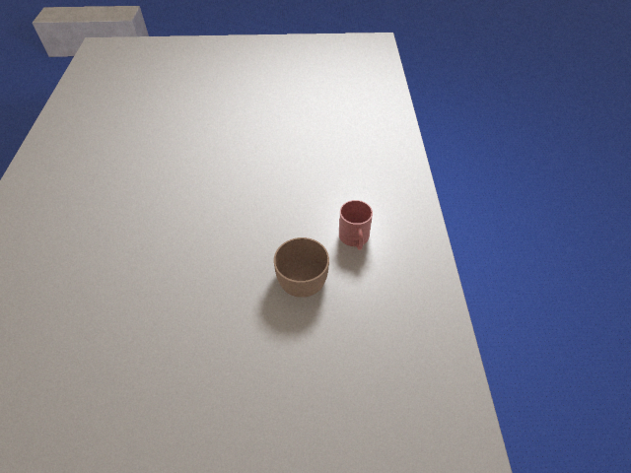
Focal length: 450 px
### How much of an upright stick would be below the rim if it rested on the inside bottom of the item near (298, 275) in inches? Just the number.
2.7

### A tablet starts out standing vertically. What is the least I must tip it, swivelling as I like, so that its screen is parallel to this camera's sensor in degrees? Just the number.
51

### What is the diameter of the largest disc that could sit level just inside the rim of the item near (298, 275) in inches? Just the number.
4.5

